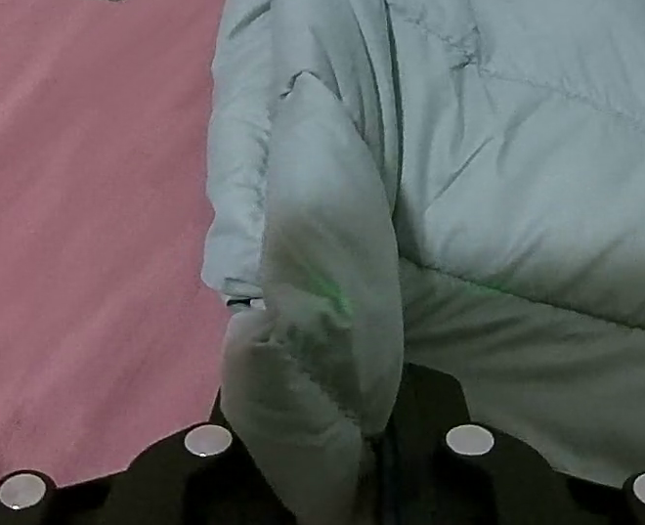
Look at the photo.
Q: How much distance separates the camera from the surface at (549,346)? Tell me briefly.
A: 5.2 in or so.
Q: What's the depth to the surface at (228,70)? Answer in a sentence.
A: Its depth is about 5.9 in.
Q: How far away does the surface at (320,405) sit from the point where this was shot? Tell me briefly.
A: 3.2 in.
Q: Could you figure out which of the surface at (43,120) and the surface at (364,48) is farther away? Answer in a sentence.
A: I think the surface at (43,120).
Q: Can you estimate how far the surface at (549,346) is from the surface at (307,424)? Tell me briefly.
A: Straight line: 2.9 in.
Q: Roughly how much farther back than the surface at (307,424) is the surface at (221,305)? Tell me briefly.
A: Around 2.9 in deeper.
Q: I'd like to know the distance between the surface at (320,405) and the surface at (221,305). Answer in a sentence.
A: They're about 3.0 in apart.
